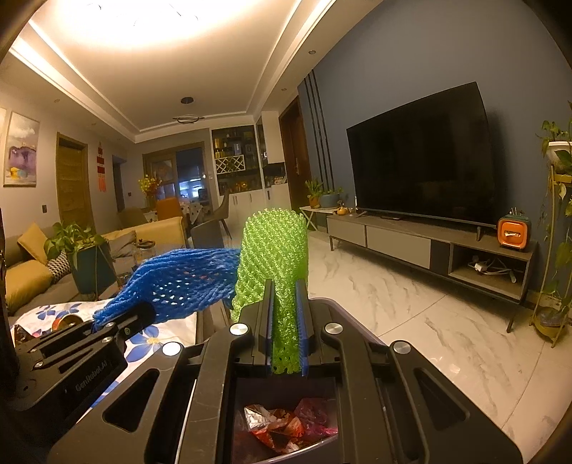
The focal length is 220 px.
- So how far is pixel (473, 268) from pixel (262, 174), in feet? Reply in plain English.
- My estimate is 14.4 feet.
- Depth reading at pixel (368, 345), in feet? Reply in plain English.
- It's 0.2 feet away.
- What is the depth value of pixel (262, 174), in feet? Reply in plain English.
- About 15.5 feet from the camera.
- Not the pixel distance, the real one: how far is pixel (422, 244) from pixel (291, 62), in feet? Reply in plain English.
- About 8.6 feet apart.
